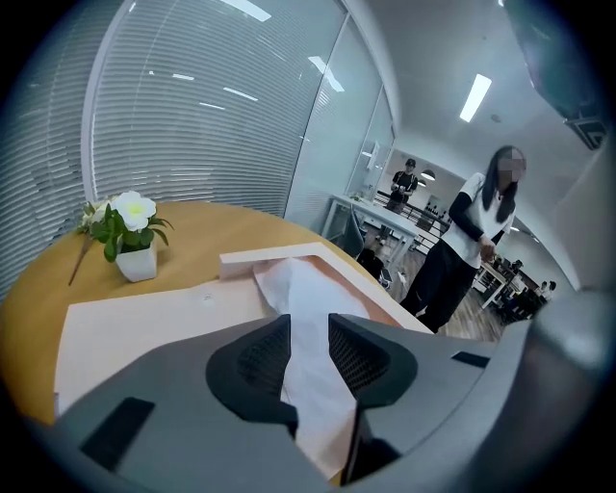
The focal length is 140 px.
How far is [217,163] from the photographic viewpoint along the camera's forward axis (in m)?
0.57

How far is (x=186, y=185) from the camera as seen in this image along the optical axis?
1.649 ft

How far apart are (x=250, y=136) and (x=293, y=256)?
734 millimetres

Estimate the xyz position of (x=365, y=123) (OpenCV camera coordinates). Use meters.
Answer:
(0.710, -1.526, 1.419)

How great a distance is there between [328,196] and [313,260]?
1.49 metres

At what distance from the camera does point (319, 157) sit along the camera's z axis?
112.8cm

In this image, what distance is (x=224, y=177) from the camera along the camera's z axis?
0.64 meters

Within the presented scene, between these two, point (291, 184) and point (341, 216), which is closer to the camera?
point (291, 184)

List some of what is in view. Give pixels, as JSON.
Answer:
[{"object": "sheet", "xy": [308, 283]}]

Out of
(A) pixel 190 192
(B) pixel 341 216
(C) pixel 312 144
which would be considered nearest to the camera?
(A) pixel 190 192

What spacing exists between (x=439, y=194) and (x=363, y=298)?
539.0 cm

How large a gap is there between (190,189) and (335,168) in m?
1.35

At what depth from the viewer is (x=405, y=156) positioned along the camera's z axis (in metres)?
3.17

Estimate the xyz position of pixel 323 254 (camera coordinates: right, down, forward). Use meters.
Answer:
(0.034, 0.018, 0.309)

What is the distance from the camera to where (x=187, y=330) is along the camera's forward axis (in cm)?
14.4

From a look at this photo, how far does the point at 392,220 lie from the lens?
4.531 ft

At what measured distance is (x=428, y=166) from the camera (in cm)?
306.9

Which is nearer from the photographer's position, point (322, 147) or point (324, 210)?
point (322, 147)
